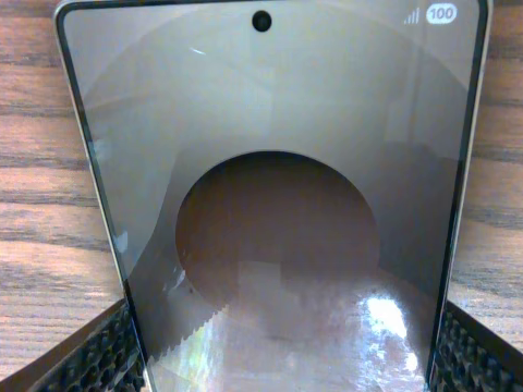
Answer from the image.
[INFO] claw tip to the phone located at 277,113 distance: 0.057 m
